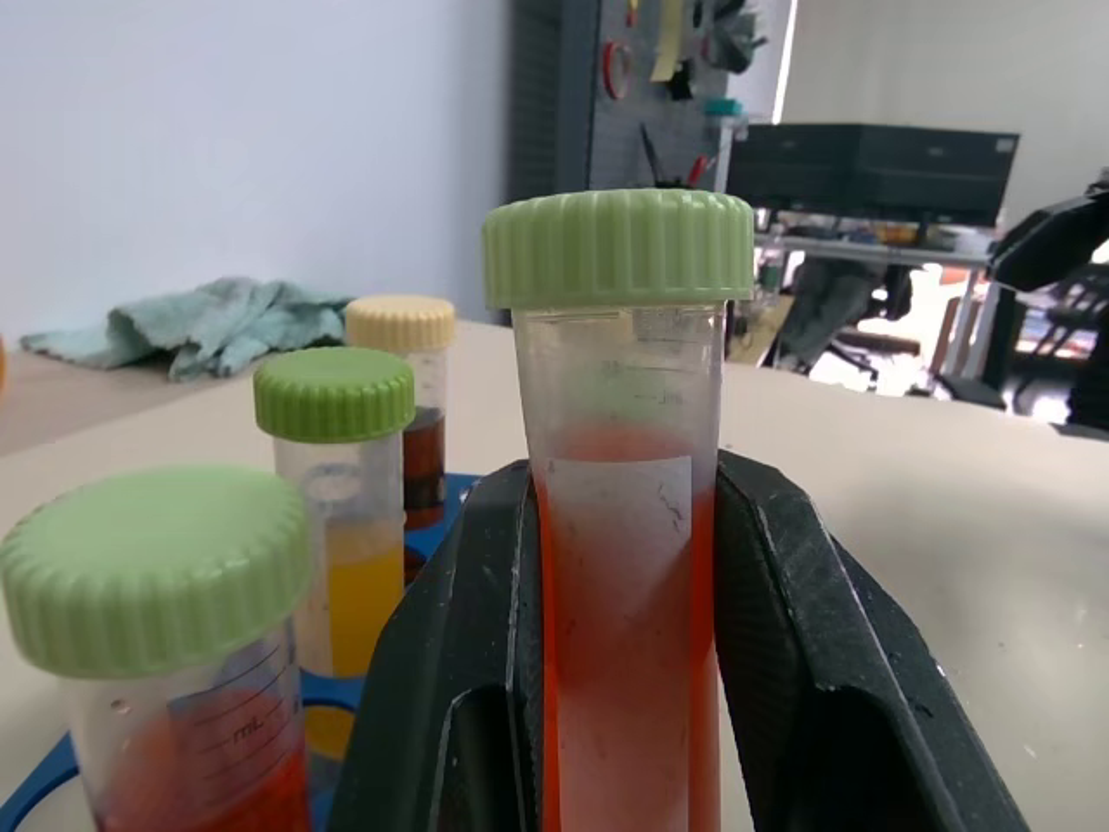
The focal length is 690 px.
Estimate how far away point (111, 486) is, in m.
0.097
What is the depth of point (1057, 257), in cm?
25.2
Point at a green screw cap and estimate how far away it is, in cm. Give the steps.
Pixel: (330, 394)
Edges: (255, 395), (413, 395)
Size in the image = 413 - 255 = 158 px
Real size ~ 3.3 cm
Distance = focal length * real size / size in the image = 690 * 3.3 / 158 = 14.4 cm
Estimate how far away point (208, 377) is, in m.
0.528
